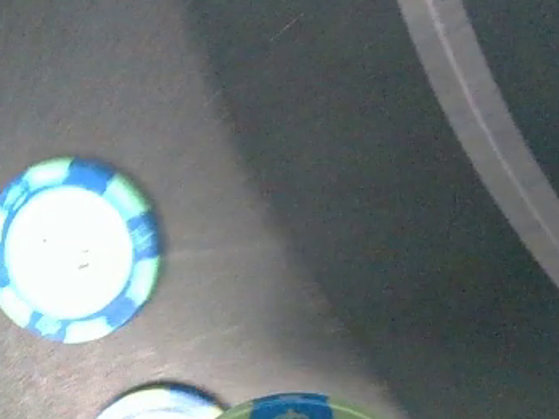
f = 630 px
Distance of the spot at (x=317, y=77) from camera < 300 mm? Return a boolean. true
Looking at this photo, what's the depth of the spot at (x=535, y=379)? 132 mm
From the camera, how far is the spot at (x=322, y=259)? 135 mm
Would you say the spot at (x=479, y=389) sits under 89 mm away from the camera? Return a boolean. false
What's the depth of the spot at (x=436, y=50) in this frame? 131 mm
